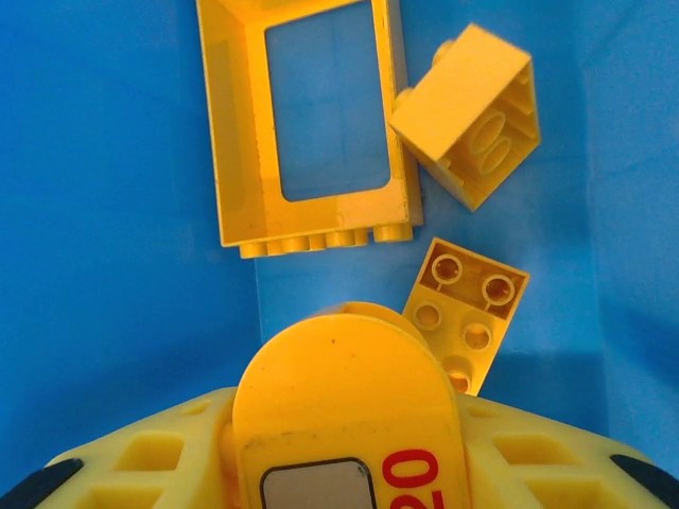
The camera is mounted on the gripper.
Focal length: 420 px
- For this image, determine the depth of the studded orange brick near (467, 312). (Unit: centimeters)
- Its depth is about 12.8cm.
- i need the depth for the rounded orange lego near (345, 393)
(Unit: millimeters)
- About 63mm.
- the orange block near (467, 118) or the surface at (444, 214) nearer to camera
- Going with the orange block near (467, 118).
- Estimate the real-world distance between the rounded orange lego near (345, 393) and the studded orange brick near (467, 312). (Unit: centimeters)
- Looks like 7.6cm.
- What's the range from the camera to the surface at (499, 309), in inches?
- 5.0in from the camera.
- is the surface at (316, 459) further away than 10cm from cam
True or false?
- false
